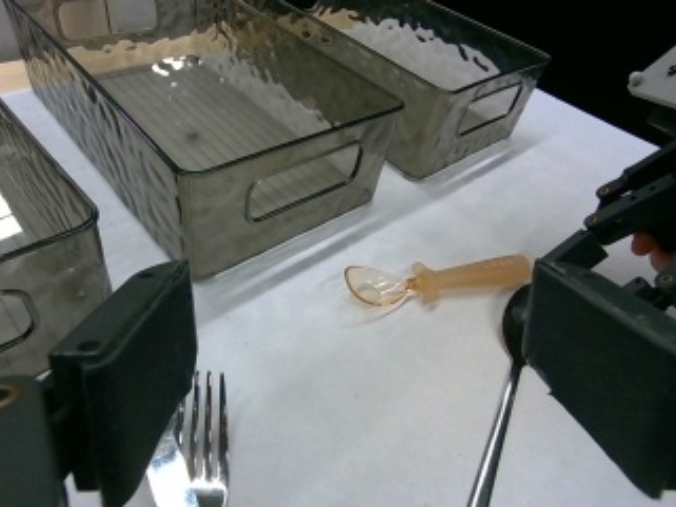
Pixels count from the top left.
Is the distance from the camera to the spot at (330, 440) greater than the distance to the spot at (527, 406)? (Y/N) N
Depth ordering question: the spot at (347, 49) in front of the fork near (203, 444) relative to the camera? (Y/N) N
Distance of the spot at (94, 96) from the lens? 249 mm
